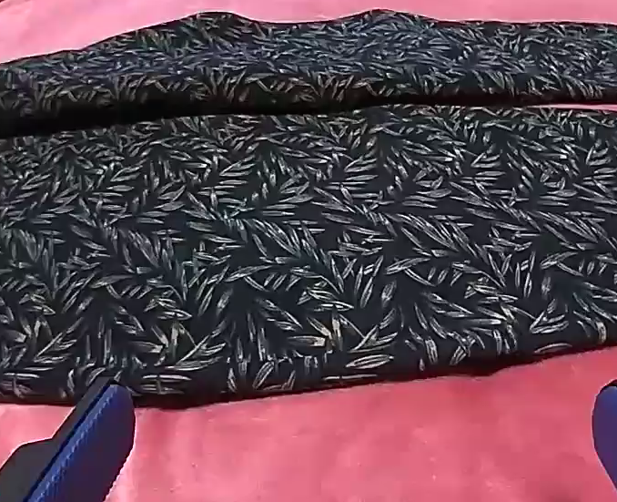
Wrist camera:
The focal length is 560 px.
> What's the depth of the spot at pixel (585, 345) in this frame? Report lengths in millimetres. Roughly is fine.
168 mm
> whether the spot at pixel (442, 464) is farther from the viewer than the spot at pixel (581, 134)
no
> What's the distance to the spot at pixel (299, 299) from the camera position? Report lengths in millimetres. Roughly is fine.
188 mm
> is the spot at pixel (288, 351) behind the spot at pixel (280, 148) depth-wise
no
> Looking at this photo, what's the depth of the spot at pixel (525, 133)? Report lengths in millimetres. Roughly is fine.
266 mm
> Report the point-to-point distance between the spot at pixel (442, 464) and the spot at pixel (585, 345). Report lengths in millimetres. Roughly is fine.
65 mm
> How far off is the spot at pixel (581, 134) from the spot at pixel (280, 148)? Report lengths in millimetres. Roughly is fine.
153 mm
